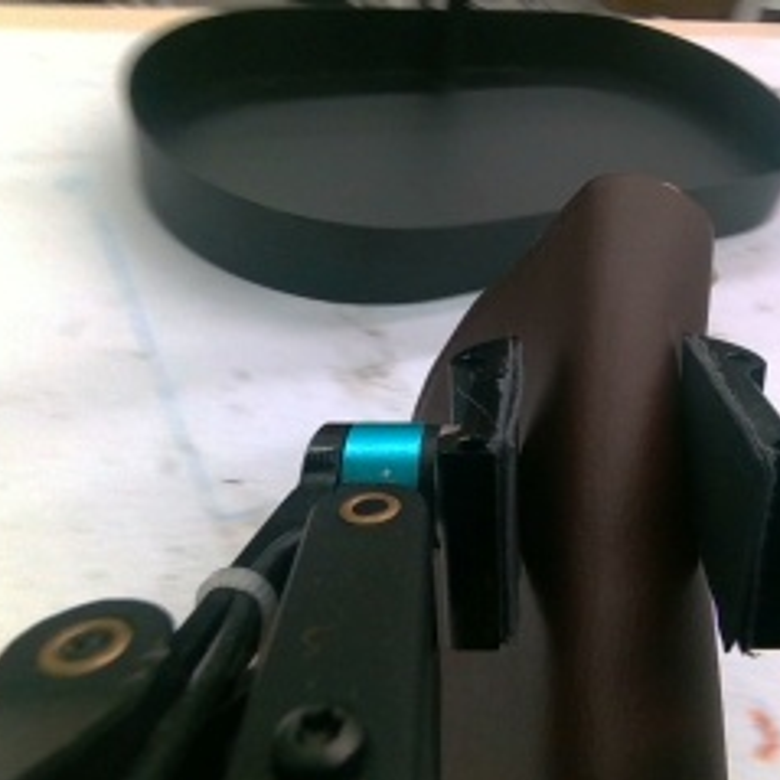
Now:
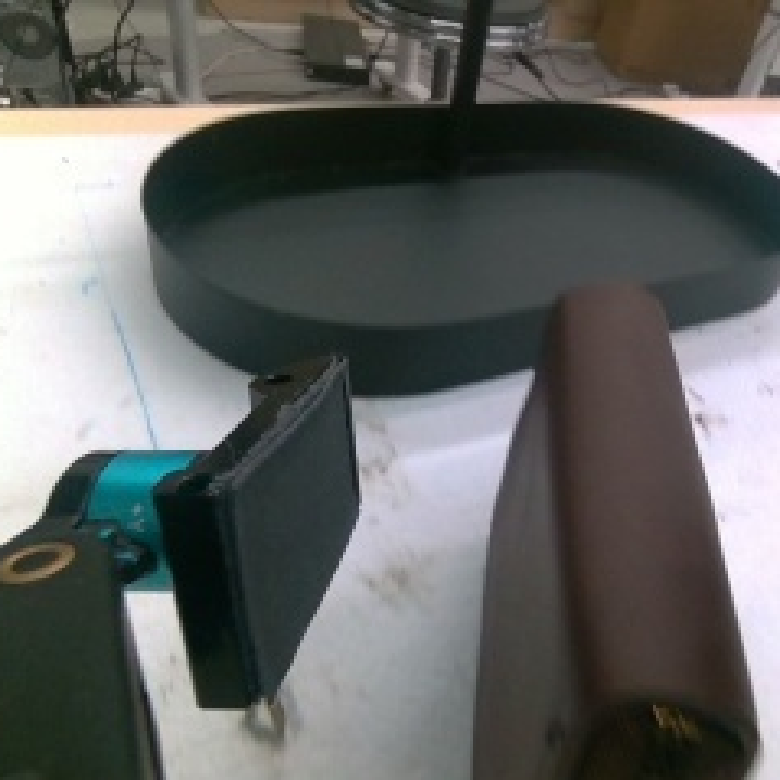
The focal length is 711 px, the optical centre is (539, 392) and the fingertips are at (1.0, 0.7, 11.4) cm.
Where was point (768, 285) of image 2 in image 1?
[765, 204]
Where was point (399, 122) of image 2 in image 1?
[391, 28]
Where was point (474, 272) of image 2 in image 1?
[472, 180]
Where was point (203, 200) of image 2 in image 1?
[192, 100]
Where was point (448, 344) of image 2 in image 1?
[446, 251]
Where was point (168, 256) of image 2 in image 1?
[159, 155]
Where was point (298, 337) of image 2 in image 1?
[292, 238]
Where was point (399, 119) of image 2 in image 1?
[391, 25]
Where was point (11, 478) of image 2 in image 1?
out of view
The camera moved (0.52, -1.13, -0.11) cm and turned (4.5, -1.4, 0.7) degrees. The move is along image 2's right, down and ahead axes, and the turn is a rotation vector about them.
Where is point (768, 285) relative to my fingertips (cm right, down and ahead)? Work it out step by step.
In image 1: (765, 204)
Lens distortion: small
Corrected for the turn = (765, 204) rotated by (-4.5, 1.4, -0.7) degrees = (778, 259)
Shift in y = 259 − 285 = -26 px
Pixels from centre = 259 − 392 = -133 px
Depth = (focal length × move down − pixels from centre × move ahead) ÷ shift = (711 × (-1.13) − (-133) × (-0.11)) ÷ (-26) = (-803.43 − 14.63) ÷ (-26) = -818.06 ÷ (-26) = 31.5 cm
Right of the camera = (x − centre x) × depth ÷ focal length = (768 − 539) × 31.5 ÷ 711 = 10.1 cm
Down from the camera = (y − centre y) × depth ÷ focal length = (285 − 392) × 31.5 ÷ 711 = -4.7 cm
From the fingertips = (right, down, depth) − fingertips = (10.1, -4.7, 31.5) − (1.0, 0.7, 11.4) = (9.1, -5.4, 20.1) cm
Between the fingers? no
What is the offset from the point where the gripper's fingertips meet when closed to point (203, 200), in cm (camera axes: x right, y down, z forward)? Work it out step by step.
In image 1: (192, 100)
Lens distortion: small
Corrected for the turn = (192, 100) rotated by (-4.5, 1.4, -0.7) degrees = (220, 170)
Shift in y = 170 − 200 = -30 px
Pixels from centre = 170 − 392 = -222 px
Depth = (focal length × move down − pixels from centre × move ahead) ÷ shift = (711 × (-1.13) − (-222) × (-0.11)) ÷ (-30) = (-803.43 − 24.42) ÷ (-30) = -827.85 ÷ (-30) = 27.6 cm
Right of the camera = (x − centre x) × depth ÷ focal length = (203 − 539) × 27.6 ÷ 711 = -13.0 cm
Down from the camera = (y − centre y) × depth ÷ focal length = (200 − 392) × 27.6 ÷ 711 = -7.5 cm
From the fingertips = (right, down, depth) − fingertips = (-13.0, -7.5, 27.6) − (1.0, 0.7, 11.4) = (-14.0, -8.2, 16.2) cm
Between the fingers? no
